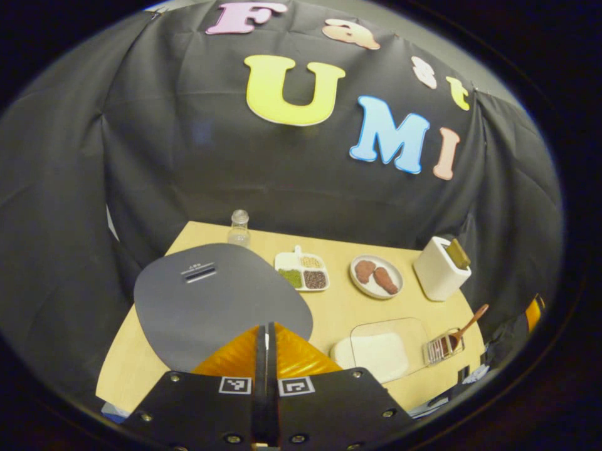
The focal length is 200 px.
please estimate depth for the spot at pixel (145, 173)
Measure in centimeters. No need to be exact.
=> 54
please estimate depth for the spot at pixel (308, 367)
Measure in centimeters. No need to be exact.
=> 8
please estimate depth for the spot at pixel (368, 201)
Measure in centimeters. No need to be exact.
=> 83
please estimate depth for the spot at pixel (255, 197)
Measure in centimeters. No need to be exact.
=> 72
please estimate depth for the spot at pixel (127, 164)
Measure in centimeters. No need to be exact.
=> 49
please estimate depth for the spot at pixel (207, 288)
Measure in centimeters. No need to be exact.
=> 24
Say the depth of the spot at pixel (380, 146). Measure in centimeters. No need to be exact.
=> 69
